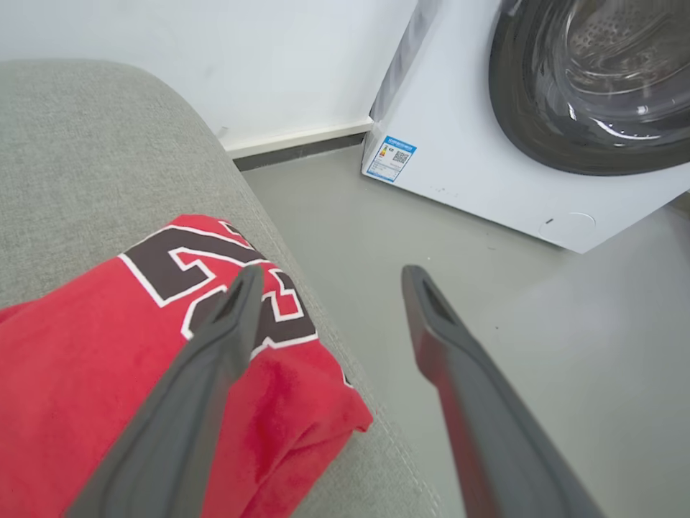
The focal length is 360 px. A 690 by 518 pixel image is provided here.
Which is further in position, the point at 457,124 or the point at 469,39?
the point at 457,124

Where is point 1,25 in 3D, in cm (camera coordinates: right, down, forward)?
(-35.0, -23.9, 31.8)

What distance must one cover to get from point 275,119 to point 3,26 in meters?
0.382

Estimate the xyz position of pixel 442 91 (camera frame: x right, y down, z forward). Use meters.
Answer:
(0.159, -0.274, 0.575)

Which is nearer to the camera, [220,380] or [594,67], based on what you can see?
[220,380]

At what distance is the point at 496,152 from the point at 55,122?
63.6 cm

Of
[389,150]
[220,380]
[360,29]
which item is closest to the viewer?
[220,380]

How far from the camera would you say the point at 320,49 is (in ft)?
1.867

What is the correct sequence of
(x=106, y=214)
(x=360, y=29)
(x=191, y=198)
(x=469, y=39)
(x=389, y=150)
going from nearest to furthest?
1. (x=106, y=214)
2. (x=191, y=198)
3. (x=469, y=39)
4. (x=360, y=29)
5. (x=389, y=150)

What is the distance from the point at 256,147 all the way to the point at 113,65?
1.250 ft

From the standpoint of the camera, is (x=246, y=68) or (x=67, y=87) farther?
(x=246, y=68)

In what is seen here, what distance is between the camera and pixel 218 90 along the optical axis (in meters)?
0.521

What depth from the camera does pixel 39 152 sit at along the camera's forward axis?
0.642ft

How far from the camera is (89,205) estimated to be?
190 mm

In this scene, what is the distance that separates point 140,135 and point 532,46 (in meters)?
0.518

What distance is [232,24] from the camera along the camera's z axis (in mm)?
459

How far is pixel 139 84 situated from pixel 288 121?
40.6cm

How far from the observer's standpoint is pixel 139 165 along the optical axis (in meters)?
0.219

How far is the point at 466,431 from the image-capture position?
66 mm

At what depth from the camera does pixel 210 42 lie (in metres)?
0.462

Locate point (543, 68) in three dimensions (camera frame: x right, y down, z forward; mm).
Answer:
(283, -271, 500)

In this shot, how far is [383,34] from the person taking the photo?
0.615 metres

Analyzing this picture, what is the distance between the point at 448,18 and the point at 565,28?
0.157 m
